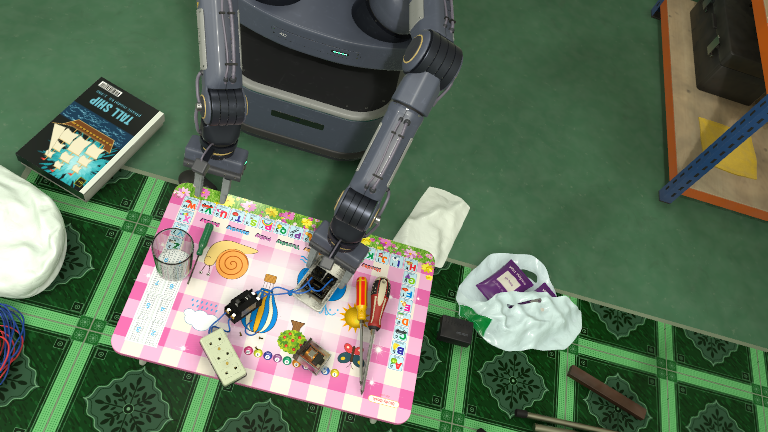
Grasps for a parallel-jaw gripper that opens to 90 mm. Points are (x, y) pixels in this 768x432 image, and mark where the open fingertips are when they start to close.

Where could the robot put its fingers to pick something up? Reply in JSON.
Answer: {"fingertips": [[353, 311], [386, 313]]}

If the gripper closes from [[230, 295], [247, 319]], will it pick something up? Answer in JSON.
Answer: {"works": true}

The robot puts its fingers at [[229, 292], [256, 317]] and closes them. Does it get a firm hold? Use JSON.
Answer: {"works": true}

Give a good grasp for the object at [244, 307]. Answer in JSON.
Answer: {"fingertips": [[221, 311], [264, 300]]}

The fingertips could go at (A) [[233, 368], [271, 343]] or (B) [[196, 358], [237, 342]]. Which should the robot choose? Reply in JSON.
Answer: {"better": "B", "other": "finger_hits_object"}

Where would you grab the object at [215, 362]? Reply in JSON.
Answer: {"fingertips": [[206, 369], [238, 351]]}

